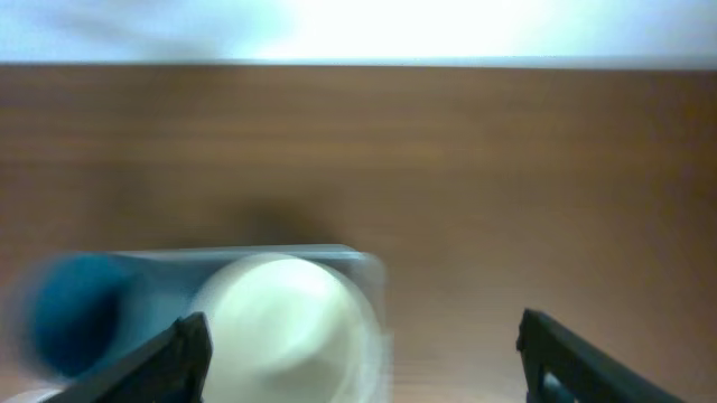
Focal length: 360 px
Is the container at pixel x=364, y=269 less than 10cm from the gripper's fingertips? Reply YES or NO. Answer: NO
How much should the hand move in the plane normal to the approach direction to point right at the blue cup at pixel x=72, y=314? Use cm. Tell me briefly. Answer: You'd move 22.8cm left and 13.2cm down.
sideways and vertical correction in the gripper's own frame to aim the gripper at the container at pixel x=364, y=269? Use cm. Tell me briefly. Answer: It's 0.9cm right and 19.4cm down.
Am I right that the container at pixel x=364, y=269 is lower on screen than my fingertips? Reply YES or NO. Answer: NO.
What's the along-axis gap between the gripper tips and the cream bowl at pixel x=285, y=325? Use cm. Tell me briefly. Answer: It's 25.2cm.
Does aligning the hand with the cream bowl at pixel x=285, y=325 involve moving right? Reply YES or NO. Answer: NO
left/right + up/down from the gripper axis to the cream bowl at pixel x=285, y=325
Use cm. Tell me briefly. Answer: Shift 8.3cm left and 23.7cm down.
